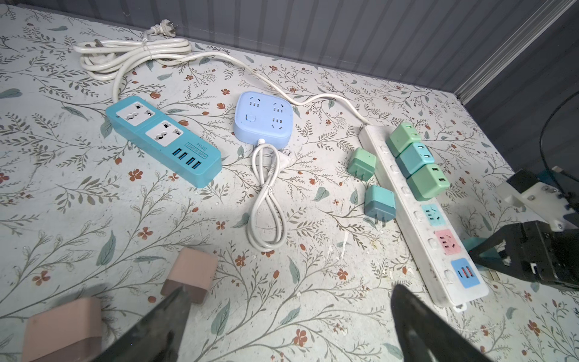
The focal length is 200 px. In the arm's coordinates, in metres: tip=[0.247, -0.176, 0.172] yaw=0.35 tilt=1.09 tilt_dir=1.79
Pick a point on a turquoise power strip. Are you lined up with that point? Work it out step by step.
Turquoise power strip: at (139, 122)
Spot straight below the gripper: (251, 318)
Offset right in the picture ~ -0.174 m
Offset up in the picture ~ 0.207 m
Picture right, in the arm's axes = (cos(yaw), sin(yaw)) = (cos(0.35), sin(0.35)) = (0.939, 0.343)
Picture up, in the arm's axes = (-sin(yaw), cos(yaw)) = (-0.343, 0.939)
Move = offset right * picture right + offset up * picture up = -0.174 * (0.939, 0.343) + 0.207 * (-0.343, 0.939) = (-0.234, 0.135) m
New position = tip + move = (0.247, -0.176) + (-0.234, 0.135) = (0.013, -0.041) m
Distance to move = sqrt((-0.234)**2 + 0.135**2) = 0.270 m
Lined up (within 0.02 m)? 0.270 >= 0.02, so no
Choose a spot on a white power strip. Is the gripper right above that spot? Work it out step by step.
White power strip: at (453, 281)
Spot straight below the gripper: (251, 318)
Offset right in the picture ~ 0.264 m
Offset up in the picture ~ 0.039 m
Picture right, in the arm's axes = (cos(yaw), sin(yaw)) = (cos(0.35), sin(0.35)) = (0.939, 0.343)
Picture up, in the arm's axes = (-sin(yaw), cos(yaw)) = (-0.343, 0.939)
Move = offset right * picture right + offset up * picture up = 0.264 * (0.939, 0.343) + 0.039 * (-0.343, 0.939) = (0.235, 0.127) m
New position = tip + move = (0.247, -0.176) + (0.235, 0.127) = (0.482, -0.049) m
Distance to move = sqrt(0.235**2 + 0.127**2) = 0.267 m
Lined up (within 0.02 m)? 0.267 >= 0.02, so no
